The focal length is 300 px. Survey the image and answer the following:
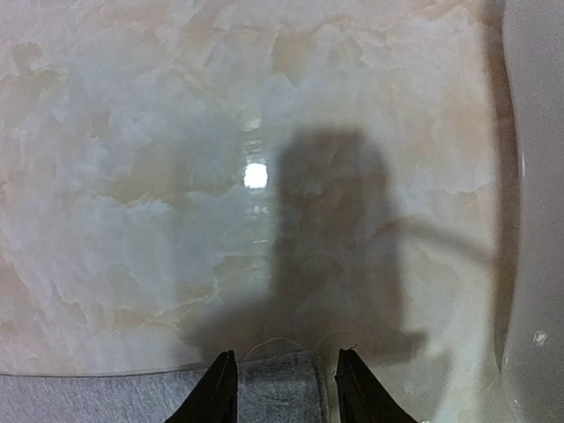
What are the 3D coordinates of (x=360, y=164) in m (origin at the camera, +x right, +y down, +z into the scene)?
(0.026, -0.016, 0.099)

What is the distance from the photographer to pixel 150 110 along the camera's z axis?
0.099m

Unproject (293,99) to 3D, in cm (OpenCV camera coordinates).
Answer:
(0.4, -3.8, 9.8)

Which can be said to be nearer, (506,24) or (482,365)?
(506,24)

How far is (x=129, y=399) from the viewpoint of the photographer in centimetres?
11.0

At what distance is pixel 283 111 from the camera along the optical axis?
3.87 inches

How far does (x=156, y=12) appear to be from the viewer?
9.6cm

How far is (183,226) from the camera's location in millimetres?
102

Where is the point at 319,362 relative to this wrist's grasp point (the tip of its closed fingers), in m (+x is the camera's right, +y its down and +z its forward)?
(0.013, 0.006, 0.012)

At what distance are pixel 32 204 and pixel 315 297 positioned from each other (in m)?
0.130

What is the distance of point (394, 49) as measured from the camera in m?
0.095

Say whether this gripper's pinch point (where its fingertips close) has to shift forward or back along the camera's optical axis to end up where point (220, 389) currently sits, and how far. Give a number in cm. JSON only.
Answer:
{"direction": "back", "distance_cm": 2.3}

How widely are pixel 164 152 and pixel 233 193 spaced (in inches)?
1.15

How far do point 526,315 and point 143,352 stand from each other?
0.151 metres

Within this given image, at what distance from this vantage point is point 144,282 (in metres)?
0.104

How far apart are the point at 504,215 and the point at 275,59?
10.7cm

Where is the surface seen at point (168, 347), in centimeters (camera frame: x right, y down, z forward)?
(-4.6, 5.5, 10.6)

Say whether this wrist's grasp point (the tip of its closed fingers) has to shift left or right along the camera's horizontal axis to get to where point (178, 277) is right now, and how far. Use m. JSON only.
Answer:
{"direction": "left", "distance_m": 0.039}

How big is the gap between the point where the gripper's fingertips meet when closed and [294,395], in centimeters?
2.6

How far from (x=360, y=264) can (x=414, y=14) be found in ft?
0.328

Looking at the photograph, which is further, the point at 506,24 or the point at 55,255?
the point at 55,255

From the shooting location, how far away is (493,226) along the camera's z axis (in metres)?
0.099

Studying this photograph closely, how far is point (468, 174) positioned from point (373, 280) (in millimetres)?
54

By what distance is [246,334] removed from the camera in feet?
0.344
